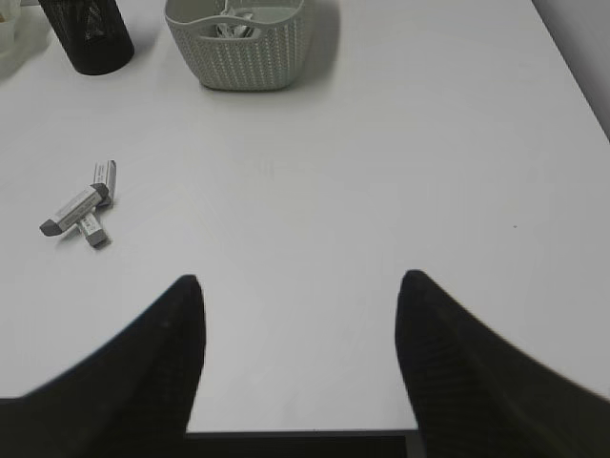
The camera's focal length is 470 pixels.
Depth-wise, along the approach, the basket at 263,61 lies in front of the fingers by 41.2 centimeters.
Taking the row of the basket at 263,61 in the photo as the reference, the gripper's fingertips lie below it.
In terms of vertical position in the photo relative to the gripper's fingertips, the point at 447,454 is further down.
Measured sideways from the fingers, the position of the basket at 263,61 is 3.3 centimeters to the left.
